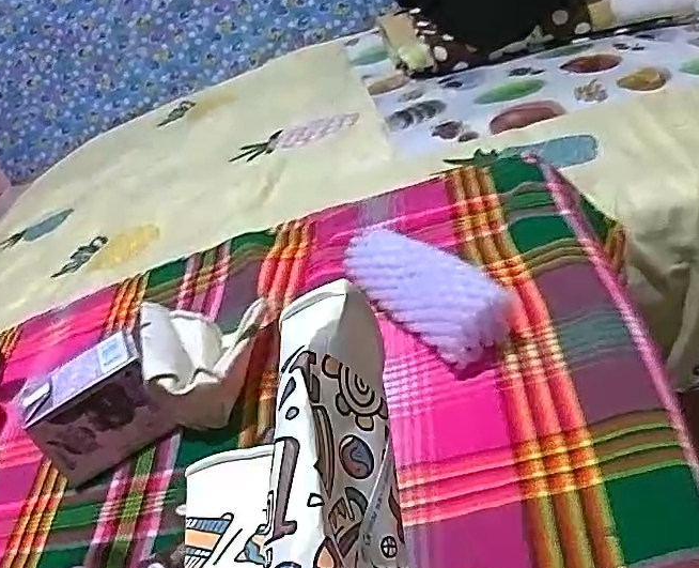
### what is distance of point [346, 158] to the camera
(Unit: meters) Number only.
0.801

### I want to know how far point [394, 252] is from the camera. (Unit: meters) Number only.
0.342

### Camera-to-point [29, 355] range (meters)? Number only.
0.486

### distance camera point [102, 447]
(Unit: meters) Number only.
0.318

